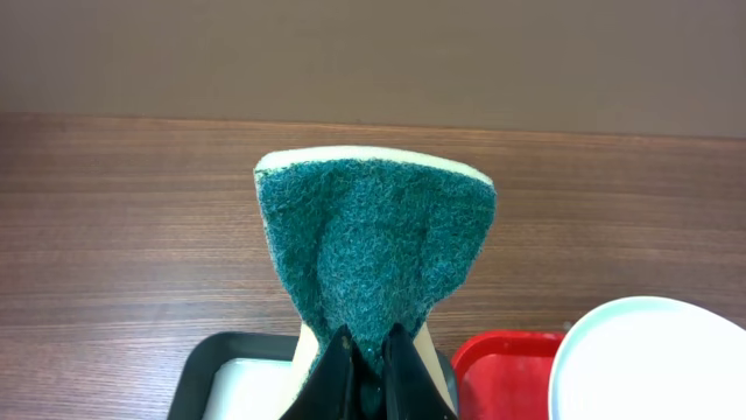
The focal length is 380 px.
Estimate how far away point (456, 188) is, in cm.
8.9
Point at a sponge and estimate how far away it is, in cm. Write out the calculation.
Position in the image: (379, 214)
Opposite edges: (261, 208), (461, 283)
Size in pixels = sqrt((461 - 261)^2 + (283 - 208)^2) = 214 px
Actual size: about 5.2 cm
Depth = focal length * actual size / size in pixels = 380 * 5.2 / 214 = 9.2 cm
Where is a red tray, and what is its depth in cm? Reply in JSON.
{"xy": [504, 359], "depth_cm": 29.8}
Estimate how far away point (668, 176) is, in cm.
41.8
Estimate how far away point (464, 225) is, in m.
0.09
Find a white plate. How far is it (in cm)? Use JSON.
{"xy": [651, 357], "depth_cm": 28.4}
